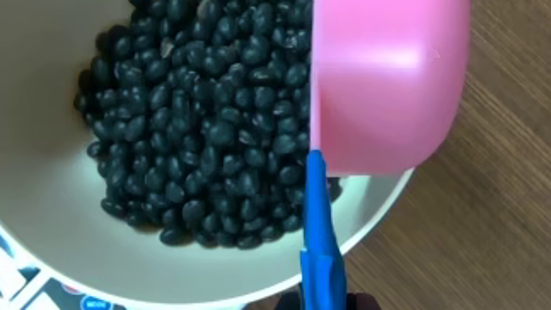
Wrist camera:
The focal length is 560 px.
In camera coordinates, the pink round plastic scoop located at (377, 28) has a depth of 121 mm.
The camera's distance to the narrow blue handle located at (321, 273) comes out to 80 mm.
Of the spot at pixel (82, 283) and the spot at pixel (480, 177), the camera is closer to the spot at pixel (82, 283).
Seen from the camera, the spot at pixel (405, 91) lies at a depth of 124 mm.
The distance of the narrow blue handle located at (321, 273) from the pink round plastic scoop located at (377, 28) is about 64 mm.
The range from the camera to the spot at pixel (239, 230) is 223 mm.
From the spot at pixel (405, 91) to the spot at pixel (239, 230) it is 117 mm.
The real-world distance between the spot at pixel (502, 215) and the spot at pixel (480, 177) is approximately 21 mm.
